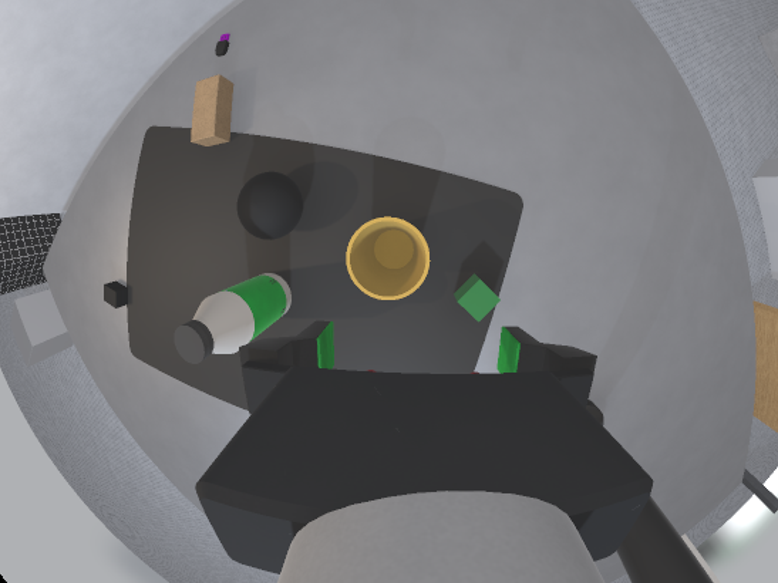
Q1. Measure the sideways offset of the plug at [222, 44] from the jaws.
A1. 23.5 cm left

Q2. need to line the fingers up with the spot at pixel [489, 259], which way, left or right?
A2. right

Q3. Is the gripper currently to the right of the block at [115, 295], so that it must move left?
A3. yes

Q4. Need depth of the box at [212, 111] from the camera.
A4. ~26.6 cm

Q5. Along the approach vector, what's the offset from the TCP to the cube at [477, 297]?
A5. ~14.4 cm

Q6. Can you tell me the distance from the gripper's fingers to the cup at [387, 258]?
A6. ~17.6 cm

